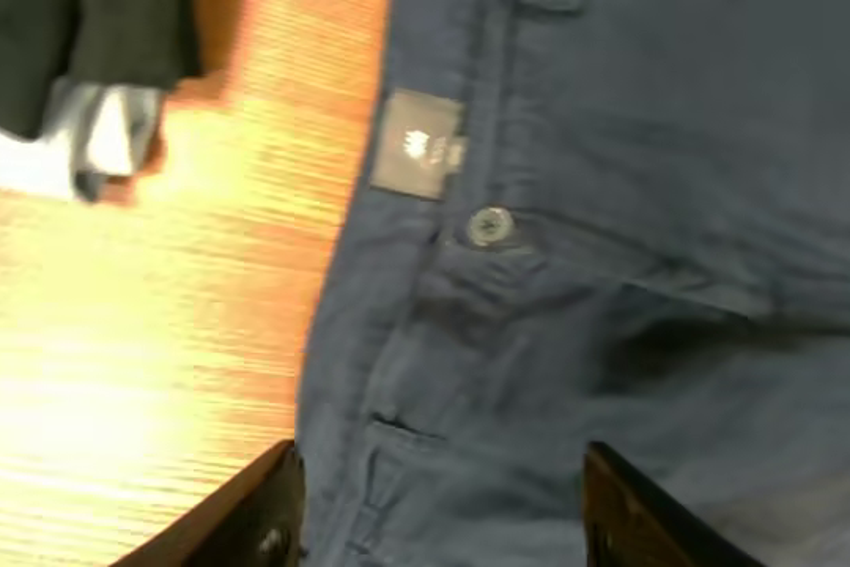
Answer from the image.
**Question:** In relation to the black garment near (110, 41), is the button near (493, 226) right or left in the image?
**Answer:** right

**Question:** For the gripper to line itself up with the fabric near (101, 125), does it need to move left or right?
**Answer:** left

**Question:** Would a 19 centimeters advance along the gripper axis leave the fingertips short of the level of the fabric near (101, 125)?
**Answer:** no

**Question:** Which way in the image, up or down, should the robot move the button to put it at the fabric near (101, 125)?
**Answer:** up

